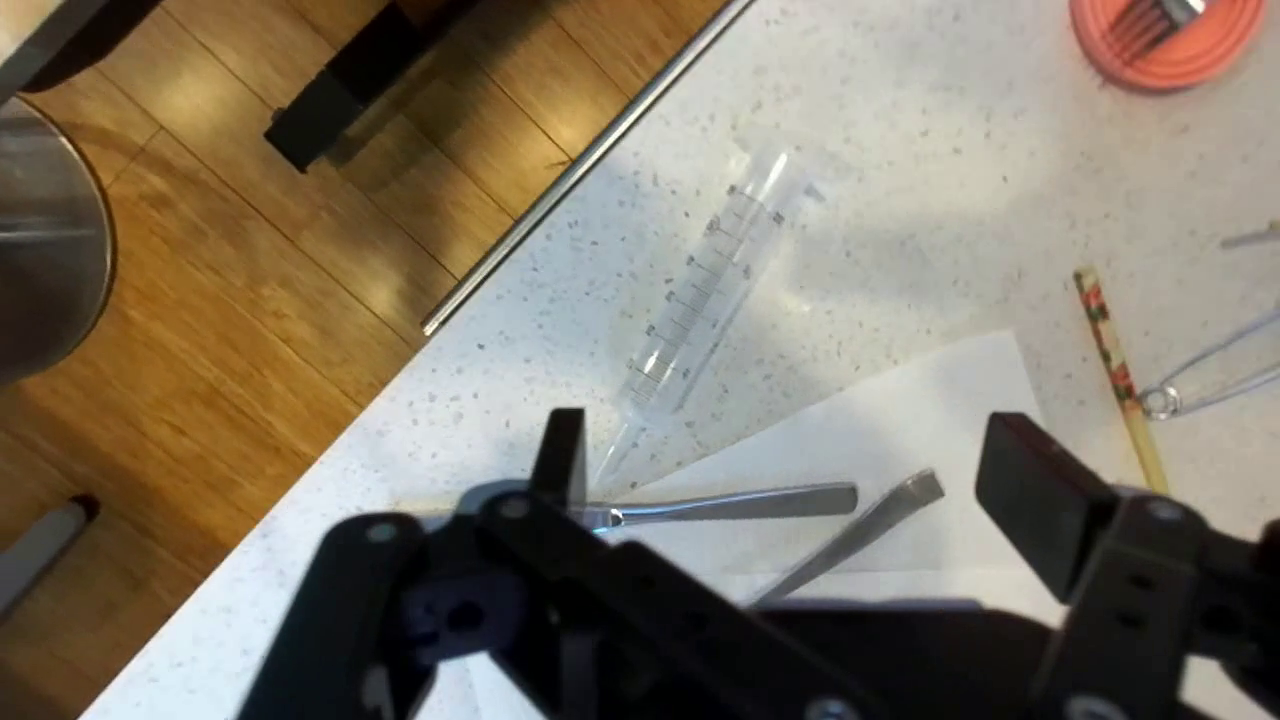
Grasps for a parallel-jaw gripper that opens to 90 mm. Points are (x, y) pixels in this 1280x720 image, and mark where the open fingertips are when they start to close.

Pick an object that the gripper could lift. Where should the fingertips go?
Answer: [[642, 283], [733, 335]]

